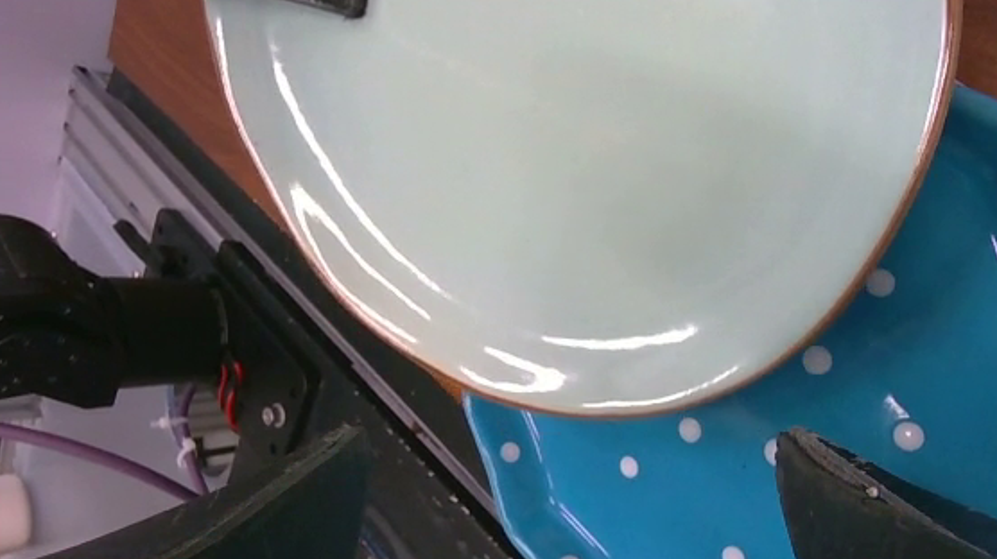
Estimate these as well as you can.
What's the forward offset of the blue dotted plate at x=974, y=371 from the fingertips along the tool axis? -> 24 millimeters
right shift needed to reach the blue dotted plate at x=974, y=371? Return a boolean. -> true
